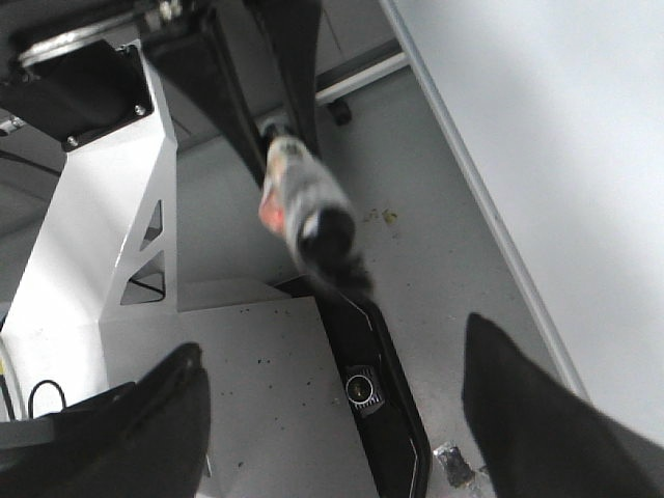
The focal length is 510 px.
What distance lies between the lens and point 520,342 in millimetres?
1015

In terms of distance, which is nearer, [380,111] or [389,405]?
[389,405]

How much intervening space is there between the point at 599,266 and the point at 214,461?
0.443m

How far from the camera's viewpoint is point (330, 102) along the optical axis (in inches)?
48.67

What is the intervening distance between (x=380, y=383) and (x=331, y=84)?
683mm

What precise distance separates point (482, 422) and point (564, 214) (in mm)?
310

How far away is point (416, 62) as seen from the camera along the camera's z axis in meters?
0.511

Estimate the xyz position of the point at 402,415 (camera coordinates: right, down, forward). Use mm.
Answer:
(137, 333, 956)

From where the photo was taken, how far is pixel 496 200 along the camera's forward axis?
0.439 m

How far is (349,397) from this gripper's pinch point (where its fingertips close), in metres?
0.821

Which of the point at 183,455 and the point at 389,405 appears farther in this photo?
the point at 389,405

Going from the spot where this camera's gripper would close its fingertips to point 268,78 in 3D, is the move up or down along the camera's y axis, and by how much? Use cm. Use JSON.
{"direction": "up", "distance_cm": 9.0}

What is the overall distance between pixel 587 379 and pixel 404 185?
808 mm

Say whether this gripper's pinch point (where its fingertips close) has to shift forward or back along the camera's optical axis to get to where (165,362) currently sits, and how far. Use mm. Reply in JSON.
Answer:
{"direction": "back", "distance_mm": 17}

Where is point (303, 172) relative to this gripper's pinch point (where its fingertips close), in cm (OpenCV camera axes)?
(-1.1, -5.3, 5.2)

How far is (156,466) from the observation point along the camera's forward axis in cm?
8.5

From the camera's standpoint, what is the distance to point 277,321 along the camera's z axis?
808 mm

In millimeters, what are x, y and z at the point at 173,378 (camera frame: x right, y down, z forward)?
(-28, 25, 93)

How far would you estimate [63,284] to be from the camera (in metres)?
0.518

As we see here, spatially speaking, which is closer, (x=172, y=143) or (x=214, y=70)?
(x=214, y=70)

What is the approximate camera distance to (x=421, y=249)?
111.3cm

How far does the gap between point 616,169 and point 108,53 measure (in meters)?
0.388

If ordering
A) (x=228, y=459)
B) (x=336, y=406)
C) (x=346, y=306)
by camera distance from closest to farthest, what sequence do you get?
(x=228, y=459) < (x=336, y=406) < (x=346, y=306)

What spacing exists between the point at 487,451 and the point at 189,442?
0.058 m

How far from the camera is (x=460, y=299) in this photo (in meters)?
1.065

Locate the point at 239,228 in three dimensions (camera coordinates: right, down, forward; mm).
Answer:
(-222, -20, 1266)

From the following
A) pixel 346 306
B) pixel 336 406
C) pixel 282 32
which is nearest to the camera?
pixel 282 32
